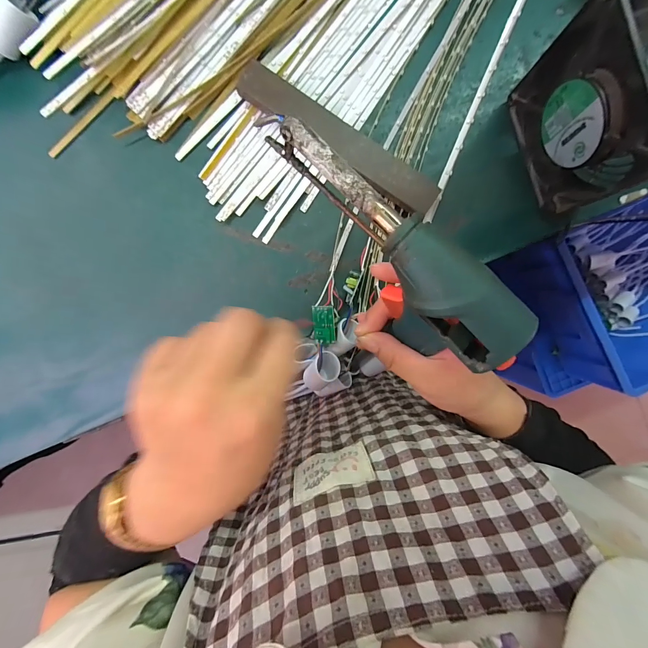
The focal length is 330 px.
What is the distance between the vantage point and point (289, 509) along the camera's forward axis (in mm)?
225

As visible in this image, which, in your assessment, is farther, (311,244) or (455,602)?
(311,244)

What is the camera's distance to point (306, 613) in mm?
173

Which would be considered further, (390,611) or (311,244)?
(311,244)

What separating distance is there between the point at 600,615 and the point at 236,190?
369mm

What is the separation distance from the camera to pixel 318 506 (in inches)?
8.60

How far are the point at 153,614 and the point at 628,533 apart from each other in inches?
11.62

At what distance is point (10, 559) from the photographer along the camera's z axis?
500 mm

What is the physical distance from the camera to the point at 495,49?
0.302 m

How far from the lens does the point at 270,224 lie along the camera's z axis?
0.317 metres

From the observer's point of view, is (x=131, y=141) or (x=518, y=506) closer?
(x=518, y=506)

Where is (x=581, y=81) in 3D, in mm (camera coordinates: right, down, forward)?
(181, -170, 229)

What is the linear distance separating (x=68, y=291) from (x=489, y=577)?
415 mm

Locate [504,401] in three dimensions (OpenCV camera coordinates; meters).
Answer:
(0.141, 0.060, 0.255)

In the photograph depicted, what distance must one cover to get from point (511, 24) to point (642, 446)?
1.601 m

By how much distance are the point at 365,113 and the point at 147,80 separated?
206 millimetres

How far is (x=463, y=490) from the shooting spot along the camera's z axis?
209 mm

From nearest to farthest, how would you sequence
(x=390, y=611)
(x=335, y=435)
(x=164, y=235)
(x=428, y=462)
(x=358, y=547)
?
(x=390, y=611)
(x=358, y=547)
(x=428, y=462)
(x=335, y=435)
(x=164, y=235)

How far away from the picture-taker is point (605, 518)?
19.9 cm

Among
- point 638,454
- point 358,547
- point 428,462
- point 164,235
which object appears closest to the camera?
point 358,547

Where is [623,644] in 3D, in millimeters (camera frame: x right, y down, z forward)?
(125, 134, 137)

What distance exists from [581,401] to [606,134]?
1.389m

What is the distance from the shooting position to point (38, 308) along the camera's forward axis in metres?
0.331
